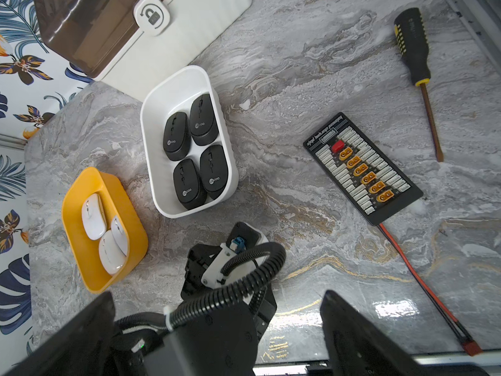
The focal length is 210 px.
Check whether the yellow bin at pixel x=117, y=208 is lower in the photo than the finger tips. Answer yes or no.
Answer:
No
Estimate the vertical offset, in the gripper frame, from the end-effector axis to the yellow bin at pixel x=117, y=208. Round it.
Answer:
Down 16 centimetres
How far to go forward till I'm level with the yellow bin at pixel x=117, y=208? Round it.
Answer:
Around 32 centimetres
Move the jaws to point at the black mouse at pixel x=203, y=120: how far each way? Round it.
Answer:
Left 4 centimetres, up 1 centimetre
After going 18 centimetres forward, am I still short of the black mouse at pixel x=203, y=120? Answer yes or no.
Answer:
Yes
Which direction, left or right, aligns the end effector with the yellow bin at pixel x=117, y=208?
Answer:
Left
